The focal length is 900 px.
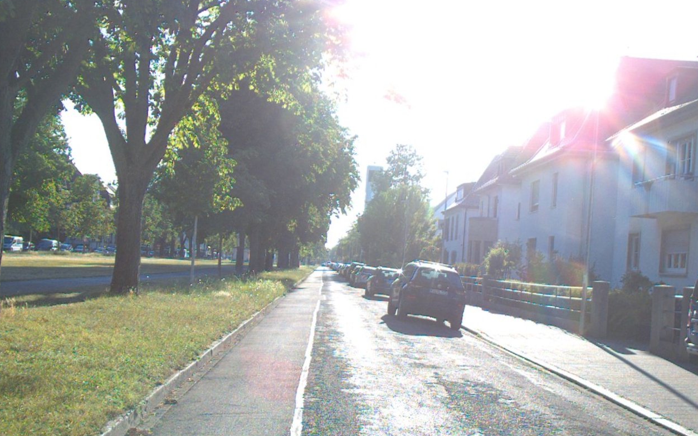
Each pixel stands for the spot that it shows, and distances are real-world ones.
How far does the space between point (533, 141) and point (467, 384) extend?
2183 inches

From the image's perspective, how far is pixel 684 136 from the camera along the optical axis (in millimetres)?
30789

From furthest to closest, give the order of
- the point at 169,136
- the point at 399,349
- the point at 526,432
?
the point at 169,136 → the point at 399,349 → the point at 526,432

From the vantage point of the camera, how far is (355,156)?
2877 inches

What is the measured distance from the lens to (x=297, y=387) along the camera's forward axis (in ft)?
37.5

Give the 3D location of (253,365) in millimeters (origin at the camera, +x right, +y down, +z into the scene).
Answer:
(-1481, 2194, 13907)

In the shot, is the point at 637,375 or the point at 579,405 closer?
the point at 579,405

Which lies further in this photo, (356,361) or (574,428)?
(356,361)

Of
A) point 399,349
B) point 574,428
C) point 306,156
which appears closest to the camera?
point 574,428

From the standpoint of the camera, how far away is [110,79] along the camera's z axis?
22.4 meters

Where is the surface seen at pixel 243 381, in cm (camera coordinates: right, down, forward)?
(-143, 211, 1205)

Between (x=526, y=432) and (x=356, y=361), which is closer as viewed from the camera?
(x=526, y=432)

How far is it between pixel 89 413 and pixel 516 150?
61.0 meters

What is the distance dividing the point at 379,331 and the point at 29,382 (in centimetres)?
1321

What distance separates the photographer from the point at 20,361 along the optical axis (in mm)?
10670

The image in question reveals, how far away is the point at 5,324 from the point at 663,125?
25.6 metres

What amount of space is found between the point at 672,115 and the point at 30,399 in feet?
88.6

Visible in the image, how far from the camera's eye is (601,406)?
1217 cm

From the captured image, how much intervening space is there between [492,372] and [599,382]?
74.7 inches

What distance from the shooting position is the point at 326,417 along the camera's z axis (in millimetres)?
9354

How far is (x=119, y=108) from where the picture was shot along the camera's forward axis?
2456 centimetres

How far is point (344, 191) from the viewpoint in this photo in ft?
232

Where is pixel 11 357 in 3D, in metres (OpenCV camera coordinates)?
(-4.16, 1.64, 10.98)
